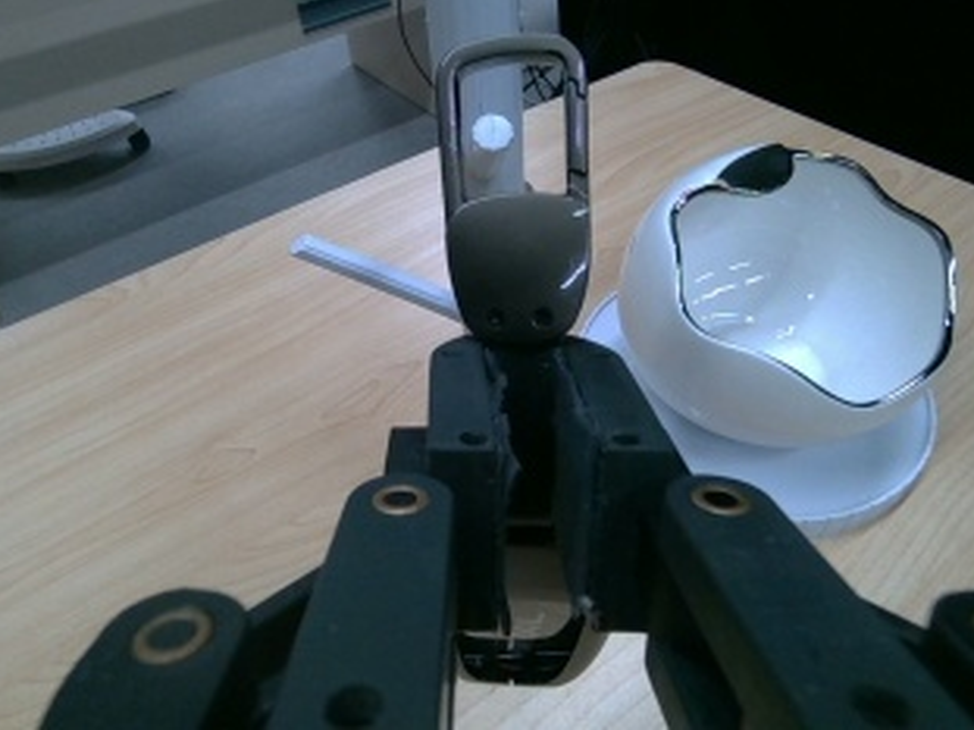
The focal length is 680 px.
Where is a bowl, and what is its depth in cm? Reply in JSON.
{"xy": [784, 292], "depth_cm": 33.2}
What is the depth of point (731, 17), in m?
1.114
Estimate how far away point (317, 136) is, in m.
1.681
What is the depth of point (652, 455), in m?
0.080
